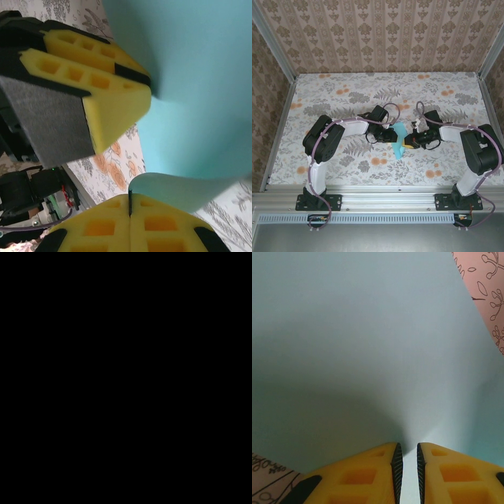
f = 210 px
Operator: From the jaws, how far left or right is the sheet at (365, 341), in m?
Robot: left 0.016 meters
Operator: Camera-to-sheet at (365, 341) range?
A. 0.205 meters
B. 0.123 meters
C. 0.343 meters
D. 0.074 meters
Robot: D
